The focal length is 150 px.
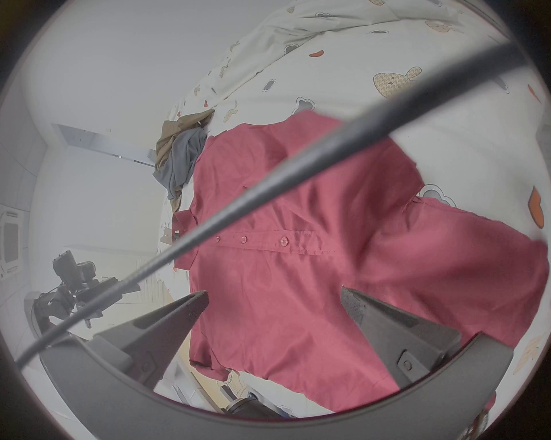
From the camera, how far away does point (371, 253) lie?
0.394 ft

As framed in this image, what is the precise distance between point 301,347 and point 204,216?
0.346 m

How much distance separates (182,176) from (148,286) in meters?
2.371

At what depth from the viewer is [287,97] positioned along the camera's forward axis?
235 mm

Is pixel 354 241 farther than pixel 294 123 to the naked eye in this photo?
No

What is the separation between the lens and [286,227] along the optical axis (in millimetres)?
184

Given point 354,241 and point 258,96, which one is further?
point 258,96

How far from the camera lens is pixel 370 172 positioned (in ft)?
0.354

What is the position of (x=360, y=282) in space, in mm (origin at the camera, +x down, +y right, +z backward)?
(57, 79, -121)

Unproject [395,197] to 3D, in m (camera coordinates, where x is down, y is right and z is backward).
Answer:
(-0.020, 0.101, -0.103)

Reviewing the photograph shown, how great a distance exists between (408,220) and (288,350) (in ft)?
0.644

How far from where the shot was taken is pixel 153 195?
2410 mm

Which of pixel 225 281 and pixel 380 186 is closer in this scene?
pixel 380 186

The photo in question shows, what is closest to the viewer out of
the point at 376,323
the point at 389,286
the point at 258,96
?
the point at 376,323

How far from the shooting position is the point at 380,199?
11.3 cm

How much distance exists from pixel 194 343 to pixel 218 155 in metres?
0.440

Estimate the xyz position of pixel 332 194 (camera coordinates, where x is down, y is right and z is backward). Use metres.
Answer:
(-0.027, 0.057, -0.141)

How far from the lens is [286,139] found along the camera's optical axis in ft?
0.645

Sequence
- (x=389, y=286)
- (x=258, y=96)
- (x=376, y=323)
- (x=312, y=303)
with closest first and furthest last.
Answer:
(x=376, y=323) → (x=389, y=286) → (x=312, y=303) → (x=258, y=96)

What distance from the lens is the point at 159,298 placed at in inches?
73.52

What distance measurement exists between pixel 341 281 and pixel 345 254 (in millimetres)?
27

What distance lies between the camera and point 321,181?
0.148 m

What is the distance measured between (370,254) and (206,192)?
355 mm
